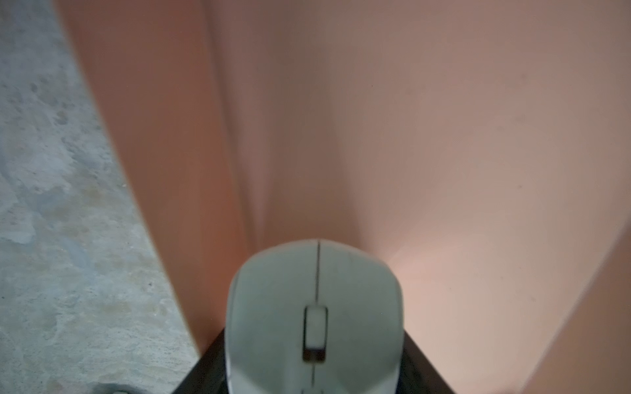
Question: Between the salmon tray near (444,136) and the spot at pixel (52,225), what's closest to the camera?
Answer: salmon tray near (444,136)

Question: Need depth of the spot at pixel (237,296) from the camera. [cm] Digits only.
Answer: 6.7

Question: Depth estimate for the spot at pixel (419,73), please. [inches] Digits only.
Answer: 2.9

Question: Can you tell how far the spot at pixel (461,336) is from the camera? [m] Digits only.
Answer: 0.126

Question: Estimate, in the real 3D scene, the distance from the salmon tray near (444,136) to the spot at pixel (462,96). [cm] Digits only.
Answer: 1.3

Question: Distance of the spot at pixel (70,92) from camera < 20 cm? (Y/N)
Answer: Y

